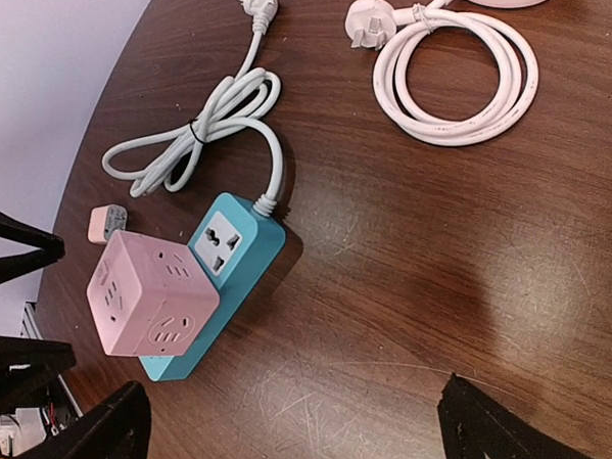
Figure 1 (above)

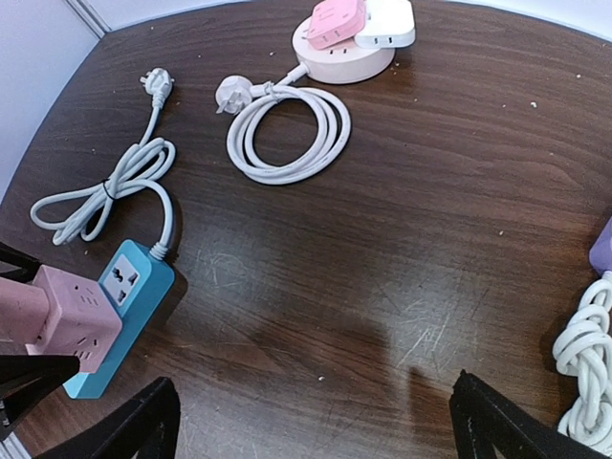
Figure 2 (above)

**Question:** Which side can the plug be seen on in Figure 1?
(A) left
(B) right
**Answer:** A

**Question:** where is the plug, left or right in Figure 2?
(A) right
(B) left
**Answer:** B

